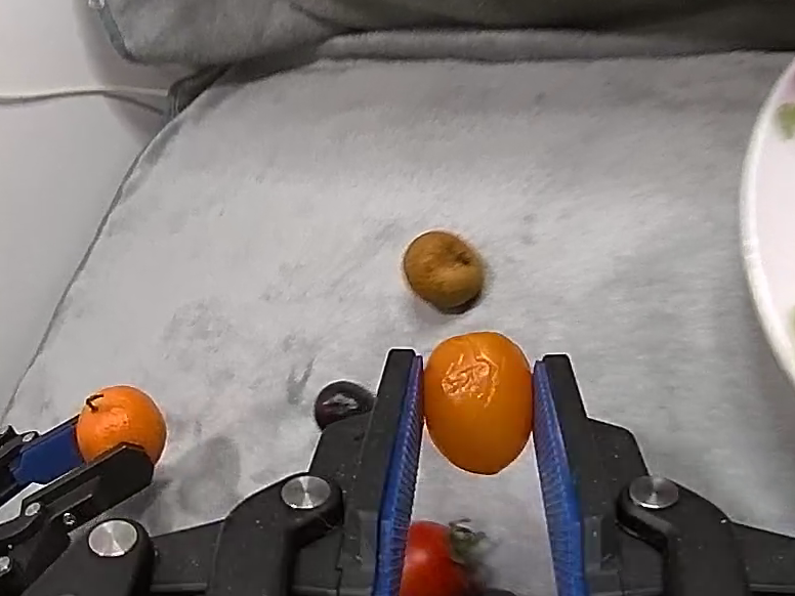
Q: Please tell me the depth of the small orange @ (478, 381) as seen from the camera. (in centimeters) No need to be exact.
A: The camera is 12 centimeters from the small orange @ (478, 381).
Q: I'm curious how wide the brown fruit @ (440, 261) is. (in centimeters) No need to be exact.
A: It's about 3 centimeters across.
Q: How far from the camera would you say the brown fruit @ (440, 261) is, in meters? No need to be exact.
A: Roughly 0.22 meters.
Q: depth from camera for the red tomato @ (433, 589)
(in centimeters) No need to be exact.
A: The camera is 15 centimeters from the red tomato @ (433, 589).
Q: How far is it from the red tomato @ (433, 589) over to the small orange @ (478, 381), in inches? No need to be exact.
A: Looks like 3 inches.
